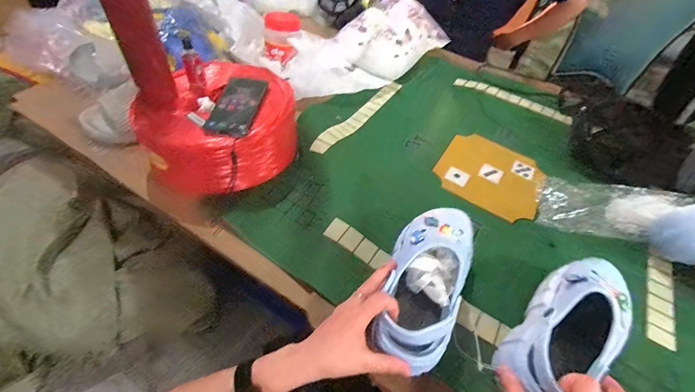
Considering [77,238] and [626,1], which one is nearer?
[77,238]

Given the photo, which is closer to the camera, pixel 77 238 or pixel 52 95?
pixel 52 95

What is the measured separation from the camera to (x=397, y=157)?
731 mm

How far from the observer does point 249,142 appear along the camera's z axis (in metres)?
0.59

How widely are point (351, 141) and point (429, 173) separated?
0.600 ft

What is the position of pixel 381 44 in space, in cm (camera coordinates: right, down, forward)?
(10.0, -43.8, 97.8)

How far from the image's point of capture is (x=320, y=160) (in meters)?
0.70

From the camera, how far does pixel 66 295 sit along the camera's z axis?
970mm

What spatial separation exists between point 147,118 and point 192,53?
143 millimetres

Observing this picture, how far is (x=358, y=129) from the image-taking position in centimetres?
80.7

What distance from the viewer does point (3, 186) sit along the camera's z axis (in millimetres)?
958

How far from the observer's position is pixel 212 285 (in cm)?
110.7

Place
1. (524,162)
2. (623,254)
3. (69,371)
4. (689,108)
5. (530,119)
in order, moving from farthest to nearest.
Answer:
(689,108), (69,371), (530,119), (524,162), (623,254)

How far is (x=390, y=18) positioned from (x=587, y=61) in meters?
1.07

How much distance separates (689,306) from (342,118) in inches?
29.86

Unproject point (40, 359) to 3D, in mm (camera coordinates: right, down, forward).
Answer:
(-925, 491, 1015)

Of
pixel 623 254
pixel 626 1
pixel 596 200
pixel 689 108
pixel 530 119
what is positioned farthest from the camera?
pixel 689 108

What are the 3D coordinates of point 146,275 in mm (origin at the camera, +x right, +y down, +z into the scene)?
(-600, 237, 1008)

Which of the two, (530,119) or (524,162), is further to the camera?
(530,119)

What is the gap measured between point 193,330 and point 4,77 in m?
0.92

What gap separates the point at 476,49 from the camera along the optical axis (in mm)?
1285

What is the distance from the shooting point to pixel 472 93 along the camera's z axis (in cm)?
95.8

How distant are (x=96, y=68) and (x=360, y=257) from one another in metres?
0.62
